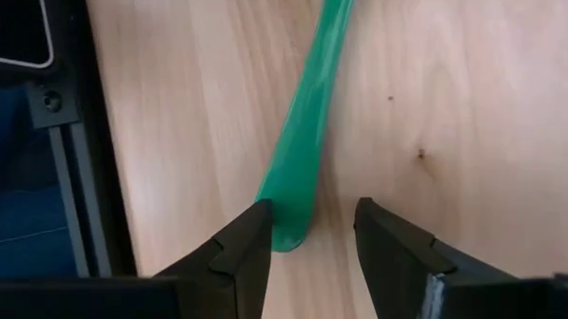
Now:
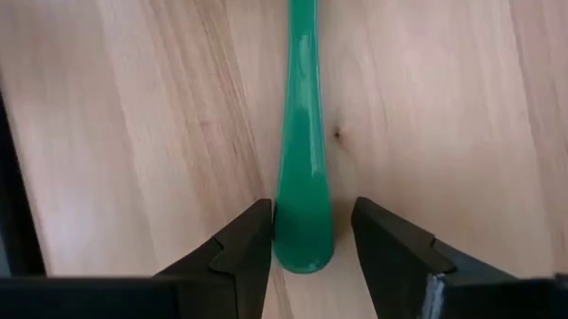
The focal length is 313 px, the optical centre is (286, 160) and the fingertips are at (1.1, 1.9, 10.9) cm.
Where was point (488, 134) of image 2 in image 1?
out of view
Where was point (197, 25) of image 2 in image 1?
[283, 38]
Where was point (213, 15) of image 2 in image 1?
[301, 29]
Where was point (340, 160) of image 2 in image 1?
[420, 181]
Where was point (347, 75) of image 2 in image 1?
[439, 94]
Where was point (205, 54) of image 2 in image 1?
[289, 67]
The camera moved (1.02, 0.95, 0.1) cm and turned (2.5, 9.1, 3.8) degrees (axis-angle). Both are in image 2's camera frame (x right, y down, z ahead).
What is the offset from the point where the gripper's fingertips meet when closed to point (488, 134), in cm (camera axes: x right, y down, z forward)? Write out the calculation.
Same point in image 1: out of view, so can't triangulate
Estimated depth: about 10.9 cm
Right of the camera = (x - centre x) * depth / focal length = (488 - 286) * 10.9 / 313 = 7.0 cm
Down from the camera = (y - centre y) * depth / focal length = (134 - 160) * 10.9 / 313 = -0.9 cm
From the fingertips = (right, down, depth) - fingertips = (7.0, -0.9, 10.9) - (1.1, 1.9, 10.9) = (5.9, -2.8, 0.0) cm
Between the fingers? no
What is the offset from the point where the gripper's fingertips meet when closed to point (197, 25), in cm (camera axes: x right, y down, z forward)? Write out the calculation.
Same point in image 1: (283, 38)
Lens distortion: small
With the camera's turn undone = (283, 38) rotated by (-2.5, -9.1, -3.8) degrees = (226, 54)
Disparity in x = 226 - 197 = 29 px
Pixels from centre = 226 - 286 = -60 px
Depth = (focal length * move right - pixels from centre * move ahead) / disparity = (313 * 1.02 - (-60) * 0.1) / 29 = (319.26 - (-6)) / 29 = 325.26 / 29 = 11.2 cm
Right of the camera = (x - centre x) * depth / focal length = (197 - 286) * 11.2 / 313 = -3.2 cm
Down from the camera = (y - centre y) * depth / focal length = (25 - 160) * 11.2 / 313 = -4.8 cm
From the fingertips = (right, down, depth) - fingertips = (-3.2, -4.8, 11.2) - (1.1, 1.9, 10.9) = (-4.3, -6.7, 0.3) cm
Between the fingers? no
